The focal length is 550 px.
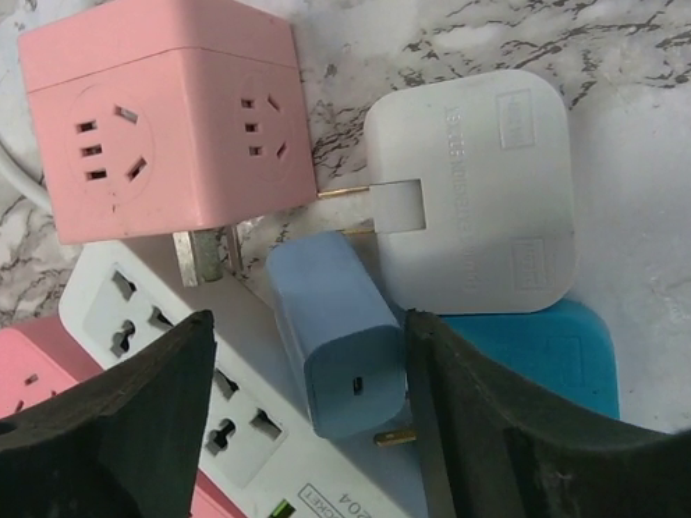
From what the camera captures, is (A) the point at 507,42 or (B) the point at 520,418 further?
(A) the point at 507,42

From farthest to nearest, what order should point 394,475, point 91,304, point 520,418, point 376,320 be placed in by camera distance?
point 91,304, point 394,475, point 376,320, point 520,418

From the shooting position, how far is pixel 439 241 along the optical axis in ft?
0.510

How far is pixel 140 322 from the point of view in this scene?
18.7 centimetres

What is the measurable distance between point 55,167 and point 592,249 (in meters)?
0.152

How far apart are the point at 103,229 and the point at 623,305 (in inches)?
5.72

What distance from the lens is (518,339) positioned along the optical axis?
5.98 inches

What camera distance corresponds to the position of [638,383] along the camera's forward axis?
15.8 centimetres

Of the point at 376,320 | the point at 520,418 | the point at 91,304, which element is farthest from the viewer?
the point at 91,304

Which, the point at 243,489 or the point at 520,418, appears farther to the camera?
the point at 243,489

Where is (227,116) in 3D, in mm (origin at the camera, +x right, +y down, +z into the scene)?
(-30, -36, 136)

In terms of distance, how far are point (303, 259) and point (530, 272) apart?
63mm

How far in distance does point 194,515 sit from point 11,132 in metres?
0.180

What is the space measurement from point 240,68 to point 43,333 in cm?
14.8

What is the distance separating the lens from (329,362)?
0.134 metres

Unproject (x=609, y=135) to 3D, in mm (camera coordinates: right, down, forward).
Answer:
(71, -33, 147)

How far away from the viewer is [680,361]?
0.152m

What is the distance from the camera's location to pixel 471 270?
0.154 metres

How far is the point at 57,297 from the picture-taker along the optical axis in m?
0.247

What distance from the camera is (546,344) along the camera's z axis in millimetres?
149

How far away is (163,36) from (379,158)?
6.5cm

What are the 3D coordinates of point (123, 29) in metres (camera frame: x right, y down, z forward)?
(-0.054, -0.055, 0.129)

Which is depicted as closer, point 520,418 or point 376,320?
point 520,418
